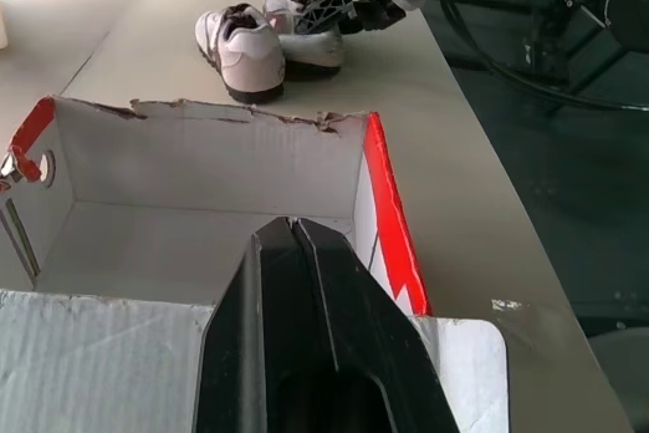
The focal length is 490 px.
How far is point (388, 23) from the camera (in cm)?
42.5
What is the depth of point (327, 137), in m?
0.269
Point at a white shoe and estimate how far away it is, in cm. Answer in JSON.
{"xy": [235, 39], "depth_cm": 38.7}
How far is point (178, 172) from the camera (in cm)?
29.3
